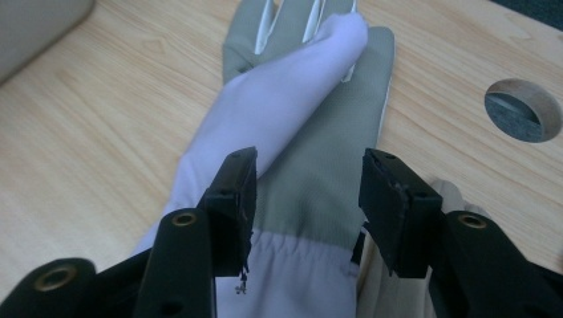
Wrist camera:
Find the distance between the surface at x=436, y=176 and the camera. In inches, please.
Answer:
6.9in.
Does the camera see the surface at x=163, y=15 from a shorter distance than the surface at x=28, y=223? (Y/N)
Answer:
N
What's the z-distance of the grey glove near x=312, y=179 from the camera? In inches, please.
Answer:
5.7in from the camera.
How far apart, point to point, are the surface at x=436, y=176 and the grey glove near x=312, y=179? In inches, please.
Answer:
I get 3.3in.
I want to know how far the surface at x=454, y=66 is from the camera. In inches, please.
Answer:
Roughly 8.1in from the viewpoint.
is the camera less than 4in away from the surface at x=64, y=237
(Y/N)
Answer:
N
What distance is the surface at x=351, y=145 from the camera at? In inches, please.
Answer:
6.2in.
